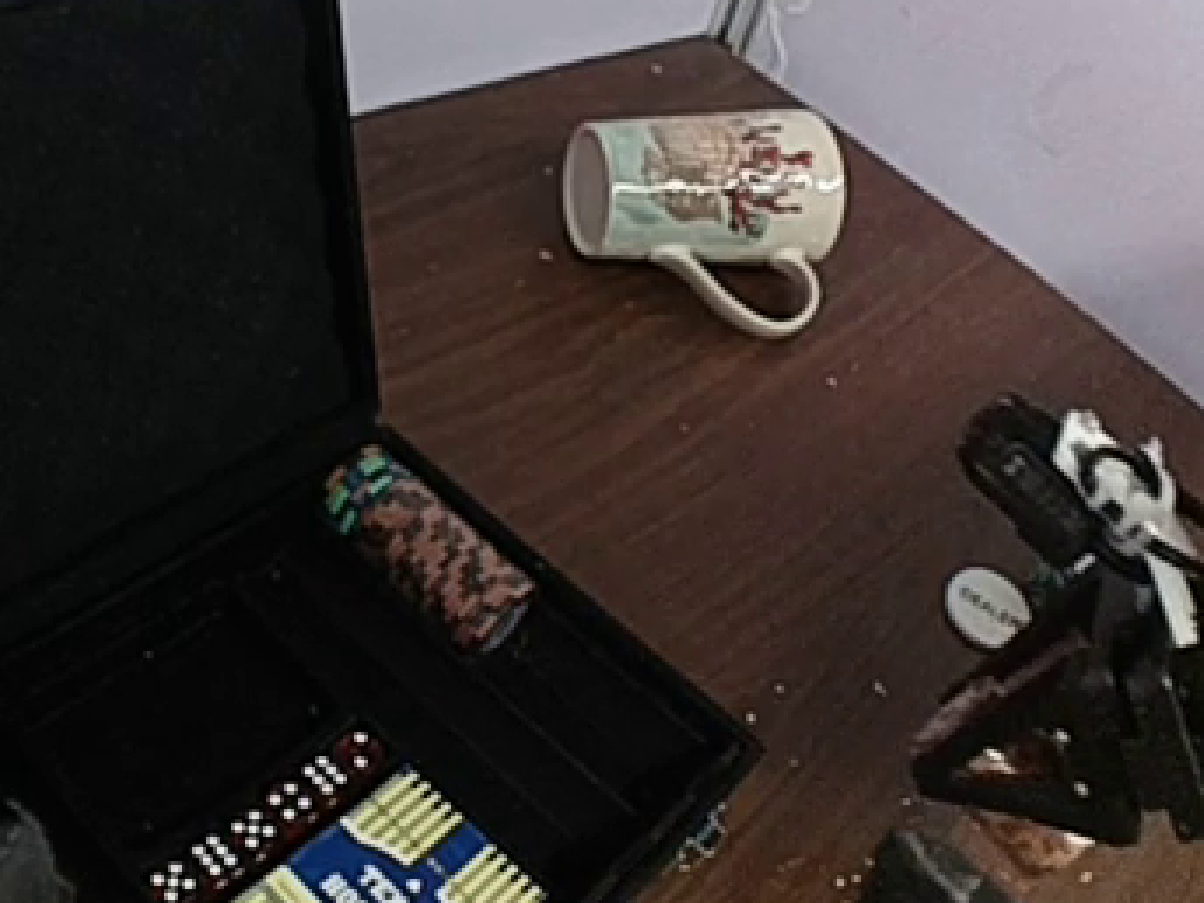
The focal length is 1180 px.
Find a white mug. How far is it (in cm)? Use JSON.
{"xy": [680, 194], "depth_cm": 61.5}
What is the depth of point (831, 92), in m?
0.93
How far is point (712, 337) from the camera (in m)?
0.63
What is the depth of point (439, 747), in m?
0.39
